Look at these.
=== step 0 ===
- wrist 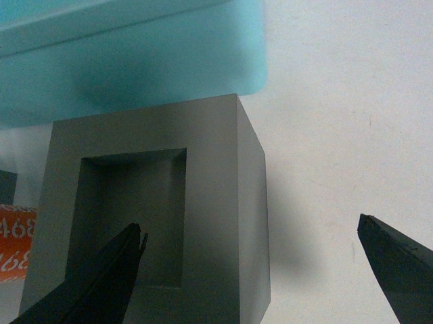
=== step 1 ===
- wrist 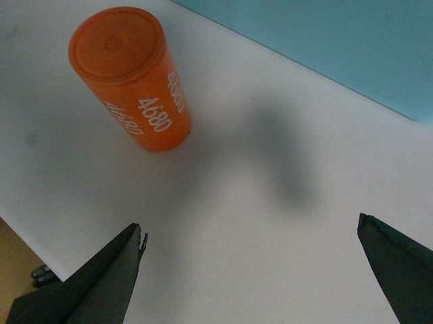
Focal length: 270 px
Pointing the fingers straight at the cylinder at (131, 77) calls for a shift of 2 in left and 2 in up.
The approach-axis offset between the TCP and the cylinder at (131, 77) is 2 in.
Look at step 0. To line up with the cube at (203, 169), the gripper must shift left.
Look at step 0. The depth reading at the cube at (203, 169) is 4 in.
